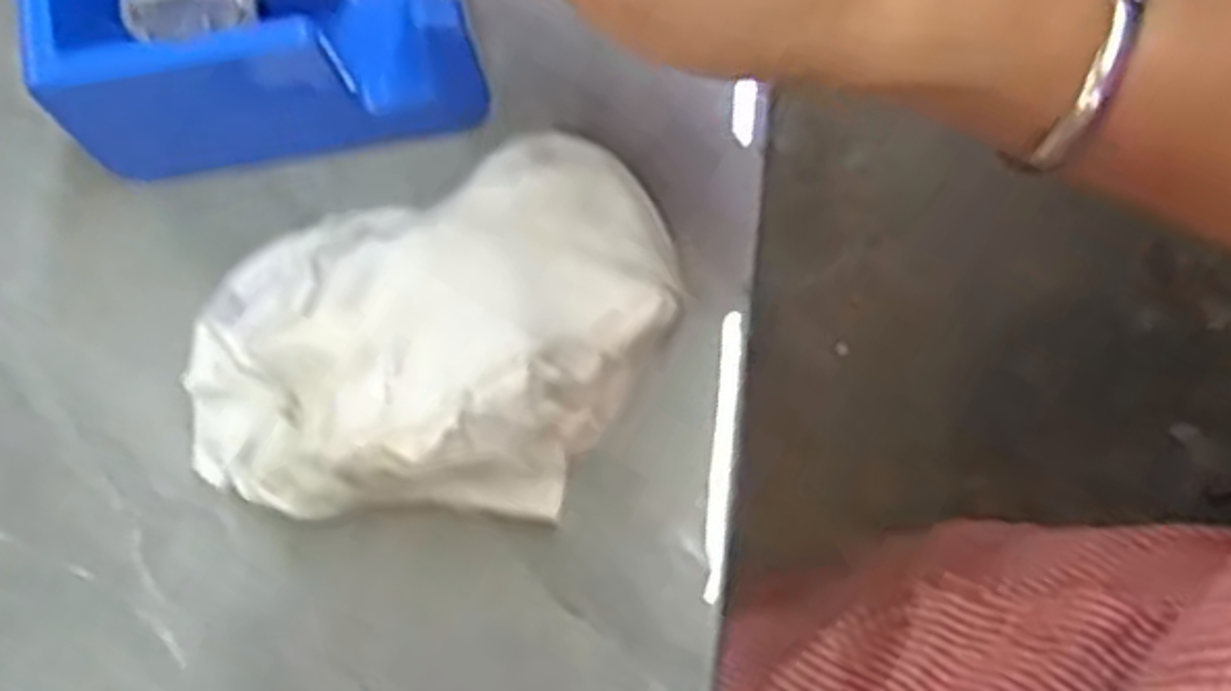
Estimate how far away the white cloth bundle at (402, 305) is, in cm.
39.3
